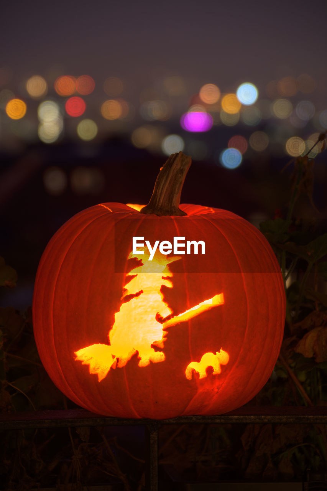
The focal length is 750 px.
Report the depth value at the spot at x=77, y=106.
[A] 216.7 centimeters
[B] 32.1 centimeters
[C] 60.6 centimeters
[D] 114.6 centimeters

[D] 114.6 centimeters

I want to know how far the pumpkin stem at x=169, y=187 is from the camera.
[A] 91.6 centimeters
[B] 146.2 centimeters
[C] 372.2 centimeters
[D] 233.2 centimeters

[A] 91.6 centimeters

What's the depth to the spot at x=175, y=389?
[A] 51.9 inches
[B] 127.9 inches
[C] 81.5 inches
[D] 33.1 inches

[D] 33.1 inches

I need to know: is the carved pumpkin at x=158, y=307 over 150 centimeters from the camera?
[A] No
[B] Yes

[A] No

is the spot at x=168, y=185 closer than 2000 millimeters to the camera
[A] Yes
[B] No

[A] Yes

